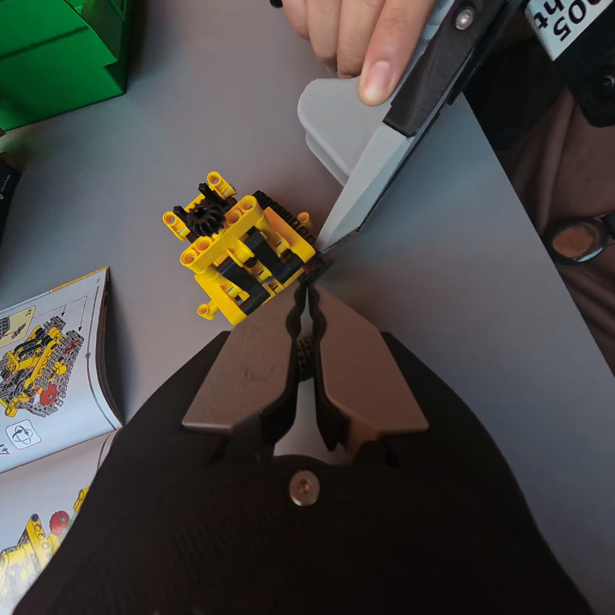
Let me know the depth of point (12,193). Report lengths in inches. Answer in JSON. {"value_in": 9.4}
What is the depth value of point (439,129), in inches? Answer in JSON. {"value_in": 7.3}
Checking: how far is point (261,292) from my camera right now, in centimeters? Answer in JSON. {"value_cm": 12.8}
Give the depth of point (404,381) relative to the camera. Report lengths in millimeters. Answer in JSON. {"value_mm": 77}
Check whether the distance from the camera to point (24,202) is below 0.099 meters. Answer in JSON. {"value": false}
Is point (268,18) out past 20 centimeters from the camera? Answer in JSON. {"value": true}
